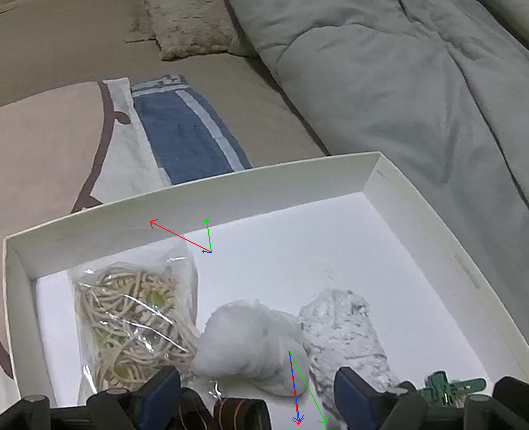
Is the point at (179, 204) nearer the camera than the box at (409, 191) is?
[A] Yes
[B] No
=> A
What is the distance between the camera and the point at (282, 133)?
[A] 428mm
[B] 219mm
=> A
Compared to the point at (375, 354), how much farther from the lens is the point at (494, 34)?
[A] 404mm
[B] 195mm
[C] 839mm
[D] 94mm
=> B
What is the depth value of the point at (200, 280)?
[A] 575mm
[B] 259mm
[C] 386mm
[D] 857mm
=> B
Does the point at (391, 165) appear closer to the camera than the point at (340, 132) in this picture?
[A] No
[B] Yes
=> B
